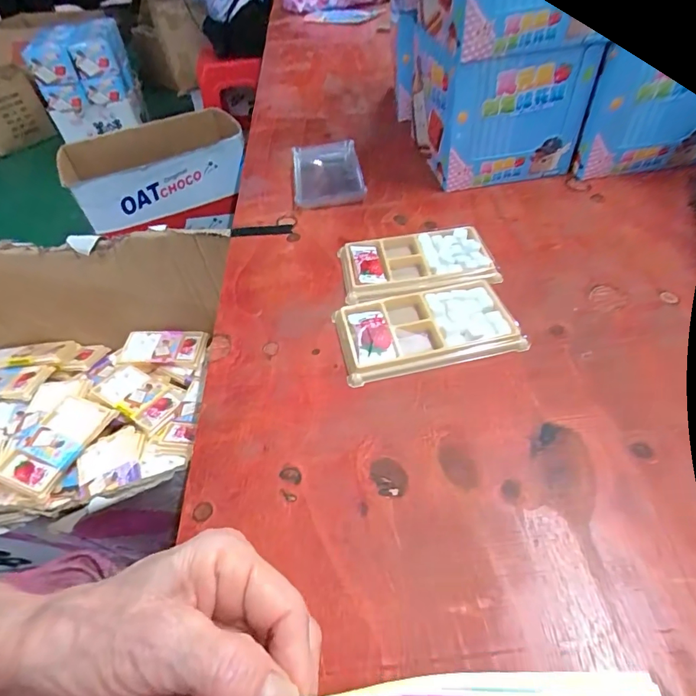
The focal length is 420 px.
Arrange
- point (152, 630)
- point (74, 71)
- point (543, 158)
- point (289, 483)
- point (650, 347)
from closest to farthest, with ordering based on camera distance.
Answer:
1. point (152, 630)
2. point (289, 483)
3. point (650, 347)
4. point (543, 158)
5. point (74, 71)

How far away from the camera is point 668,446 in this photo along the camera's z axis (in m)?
0.263

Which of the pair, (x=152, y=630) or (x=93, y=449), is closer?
(x=152, y=630)

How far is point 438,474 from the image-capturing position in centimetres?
26.2

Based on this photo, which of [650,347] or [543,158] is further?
[543,158]

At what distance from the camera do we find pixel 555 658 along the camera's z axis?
0.641 ft

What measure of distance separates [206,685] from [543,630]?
0.157 m

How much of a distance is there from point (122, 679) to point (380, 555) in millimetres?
133

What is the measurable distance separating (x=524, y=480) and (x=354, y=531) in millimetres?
106

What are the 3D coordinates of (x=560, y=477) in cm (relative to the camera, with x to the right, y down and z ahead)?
(12.7, 7.7, 25.4)

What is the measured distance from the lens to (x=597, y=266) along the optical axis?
15.12 inches

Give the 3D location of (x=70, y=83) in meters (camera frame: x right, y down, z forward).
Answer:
(-1.377, -1.315, 2.107)

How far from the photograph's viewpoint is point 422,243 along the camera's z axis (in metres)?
0.409

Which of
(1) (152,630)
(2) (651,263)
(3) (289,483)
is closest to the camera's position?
(1) (152,630)

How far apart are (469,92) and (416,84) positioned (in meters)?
0.161

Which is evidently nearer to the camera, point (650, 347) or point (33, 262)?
point (650, 347)

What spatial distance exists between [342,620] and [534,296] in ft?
0.948

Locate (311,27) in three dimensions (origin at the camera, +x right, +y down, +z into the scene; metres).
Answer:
(-0.104, -0.899, 1.191)

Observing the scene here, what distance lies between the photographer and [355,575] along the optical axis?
0.228 m

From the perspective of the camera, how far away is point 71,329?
761 millimetres

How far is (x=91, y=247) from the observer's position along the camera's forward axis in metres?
0.641

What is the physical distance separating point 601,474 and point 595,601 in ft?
0.235

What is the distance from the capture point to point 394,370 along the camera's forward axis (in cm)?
31.3
